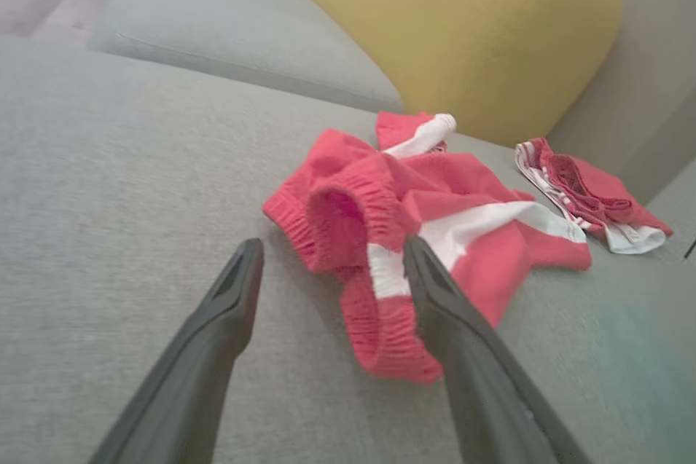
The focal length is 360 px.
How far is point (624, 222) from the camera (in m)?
0.410
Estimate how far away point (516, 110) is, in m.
0.707
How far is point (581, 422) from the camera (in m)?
0.209
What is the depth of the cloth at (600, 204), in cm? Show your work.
Actual span ≈ 20.8 cm
Edges: (519, 144), (657, 246)
Apparent span = √((657 − 519)² + (246 − 144)²) = 172 px
Depth = focal length × actual span / apparent span = 360 × 20.8 / 172 = 43.5 cm
